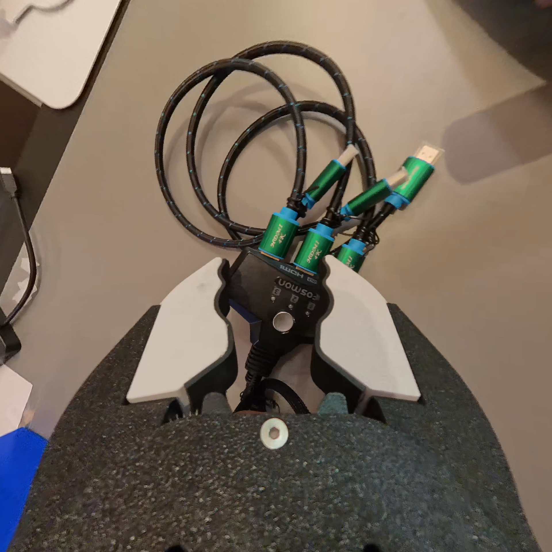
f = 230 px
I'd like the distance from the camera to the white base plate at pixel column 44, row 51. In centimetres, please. 22.3 cm
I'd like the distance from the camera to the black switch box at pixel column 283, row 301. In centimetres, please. 14.4 cm
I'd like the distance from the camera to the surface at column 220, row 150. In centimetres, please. 19.7 cm
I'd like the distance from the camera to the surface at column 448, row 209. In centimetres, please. 16.4 cm
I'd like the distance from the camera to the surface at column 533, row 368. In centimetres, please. 15.8 cm
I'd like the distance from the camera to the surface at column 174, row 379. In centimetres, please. 6.4 cm
